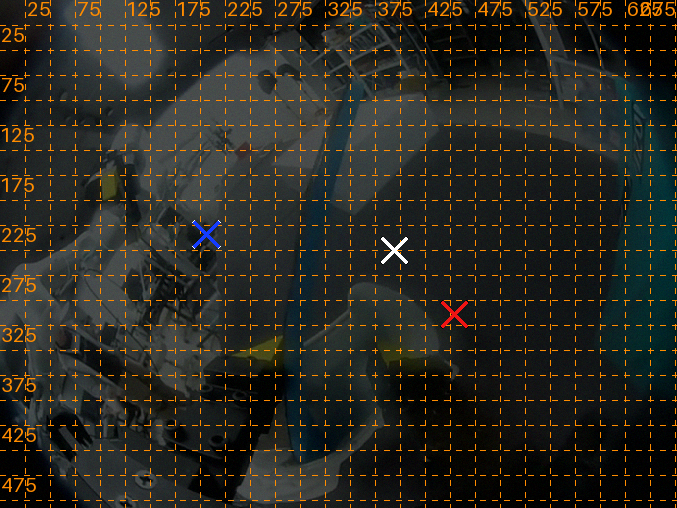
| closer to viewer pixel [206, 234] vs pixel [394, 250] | pixel [394, 250] |
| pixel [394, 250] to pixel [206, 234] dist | 3347 millimeters |
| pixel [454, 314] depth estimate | 191 millimeters |
